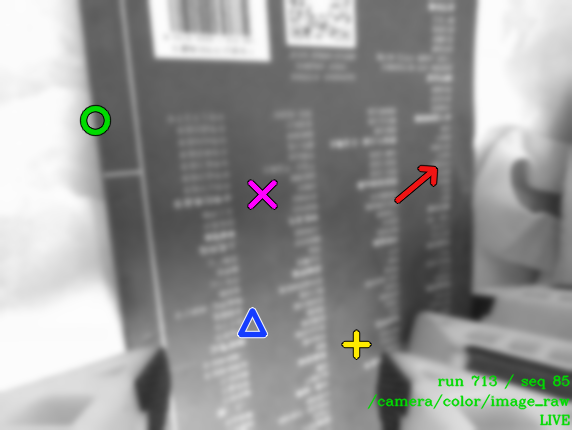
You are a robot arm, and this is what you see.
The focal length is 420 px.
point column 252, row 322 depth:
134 millimeters
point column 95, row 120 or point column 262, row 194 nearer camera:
point column 95, row 120
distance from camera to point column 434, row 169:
162 millimeters
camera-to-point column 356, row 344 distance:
154 millimeters
